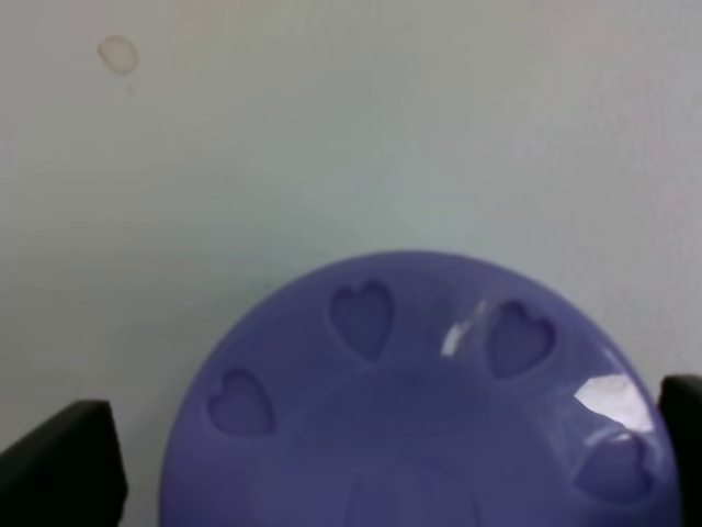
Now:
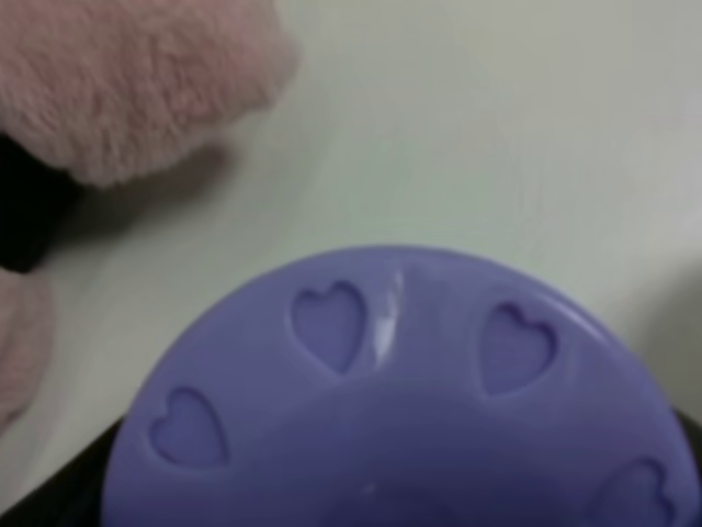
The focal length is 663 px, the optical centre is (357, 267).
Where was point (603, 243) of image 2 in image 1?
out of view
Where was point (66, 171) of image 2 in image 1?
out of view
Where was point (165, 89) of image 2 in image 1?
out of view
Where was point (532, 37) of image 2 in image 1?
out of view
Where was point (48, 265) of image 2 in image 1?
out of view
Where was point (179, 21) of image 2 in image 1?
out of view
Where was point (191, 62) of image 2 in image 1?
out of view
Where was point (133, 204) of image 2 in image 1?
out of view
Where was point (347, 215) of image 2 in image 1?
out of view
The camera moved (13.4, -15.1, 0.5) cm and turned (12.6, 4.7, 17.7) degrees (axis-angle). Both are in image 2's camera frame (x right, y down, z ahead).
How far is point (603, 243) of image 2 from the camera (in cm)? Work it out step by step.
Match in image 1: out of view, so can't triangulate
Depth ≈ 17.7 cm
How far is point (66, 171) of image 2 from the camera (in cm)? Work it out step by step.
Match in image 1: out of view, so can't triangulate
Depth ≈ 15.5 cm
